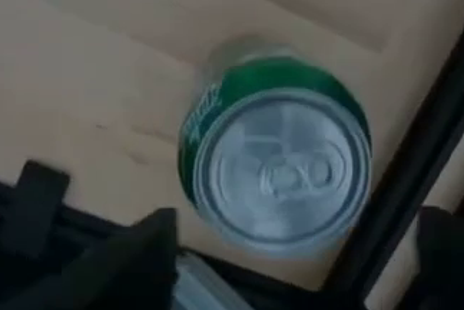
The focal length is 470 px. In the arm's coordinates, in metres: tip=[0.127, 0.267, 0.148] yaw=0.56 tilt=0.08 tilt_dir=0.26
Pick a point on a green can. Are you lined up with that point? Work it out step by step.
Green can: at (279, 155)
Spot straight below the gripper: (277, 164)
Error right in the picture ≈ 0.002 m
Error up in the picture ≈ 0.003 m
Picture right, in the arm's axes = (cos(yaw), sin(yaw)) = (cos(0.56), sin(0.56)) = (0.847, 0.531)
Picture up, in the arm's axes = (-sin(yaw), cos(yaw)) = (-0.531, 0.847)
Move = error right × picture right + error up × picture up = 0.002 × (0.847, 0.531) + 0.003 × (-0.531, 0.847) = (0.000, 0.004) m
New position = tip + move = (0.127, 0.267) + (0.000, 0.004) = (0.127, 0.271) m
Length of the move = √(0.000² + 0.004²) = 0.004 m
Lined up (within 0.02 m)? 0.004 < 0.02, so yes
